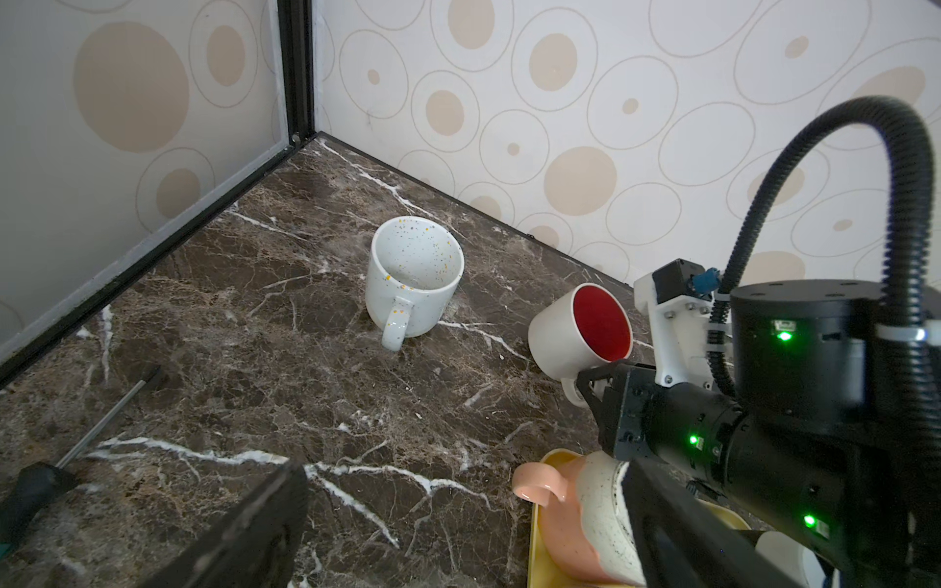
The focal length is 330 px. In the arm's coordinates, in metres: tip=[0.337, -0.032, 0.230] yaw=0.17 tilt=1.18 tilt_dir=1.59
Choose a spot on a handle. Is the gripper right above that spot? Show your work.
Handle: pixel (393, 333)
Going straight down, the gripper lands at: (364, 548)
Gap right in the picture ~ -0.010 m (as if seen from straight overhead; perspective puts the point's pixel right of the landing spot)
Gap up in the picture ~ 0.132 m
Picture right, in the arm's axes = (cos(yaw), sin(yaw)) = (cos(0.17), sin(0.17)) = (0.986, 0.169)
Picture up, in the arm's axes = (-sin(yaw), cos(yaw)) = (-0.169, 0.986)
Move = gap right * picture right + gap up * picture up = -0.010 * (0.986, 0.169) + 0.132 * (-0.169, 0.986) = (-0.032, 0.128) m
Target = tip + move = (0.337, -0.032) + (-0.032, 0.128) = (0.305, 0.096) m
Length of the move = sqrt((-0.032)**2 + 0.128**2) = 0.132 m
Lined up (within 0.02 m)? 0.132 >= 0.02, so no
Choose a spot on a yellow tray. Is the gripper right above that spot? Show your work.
Yellow tray: pixel (547, 570)
Going straight down, the gripper lands at: (364, 548)
Gap right in the picture ~ 0.152 m
Gap up in the picture ~ -0.013 m
Picture right, in the arm's axes = (cos(yaw), sin(yaw)) = (cos(0.17), sin(0.17)) = (0.986, 0.169)
Picture up, in the arm's axes = (-sin(yaw), cos(yaw)) = (-0.169, 0.986)
Move = gap right * picture right + gap up * picture up = 0.152 * (0.986, 0.169) + (-0.013) * (-0.169, 0.986) = (0.152, 0.013) m
Target = tip + move = (0.337, -0.032) + (0.152, 0.013) = (0.489, -0.019) m
Length of the move = sqrt(0.152**2 + 0.013**2) = 0.153 m
Lined up (within 0.02 m)? 0.153 >= 0.02, so no
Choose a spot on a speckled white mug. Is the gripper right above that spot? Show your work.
Speckled white mug: pixel (416, 256)
Going straight down, the gripper lands at: (364, 548)
Gap right in the picture ~ 0.005 m
Gap up in the picture ~ 0.247 m
Picture right, in the arm's axes = (cos(yaw), sin(yaw)) = (cos(0.17), sin(0.17)) = (0.986, 0.169)
Picture up, in the arm's axes = (-sin(yaw), cos(yaw)) = (-0.169, 0.986)
Move = gap right * picture right + gap up * picture up = 0.005 * (0.986, 0.169) + 0.247 * (-0.169, 0.986) = (-0.037, 0.244) m
Target = tip + move = (0.337, -0.032) + (-0.037, 0.244) = (0.300, 0.212) m
Length of the move = sqrt((-0.037)**2 + 0.244**2) = 0.247 m
Lined up (within 0.02 m)? 0.247 >= 0.02, so no
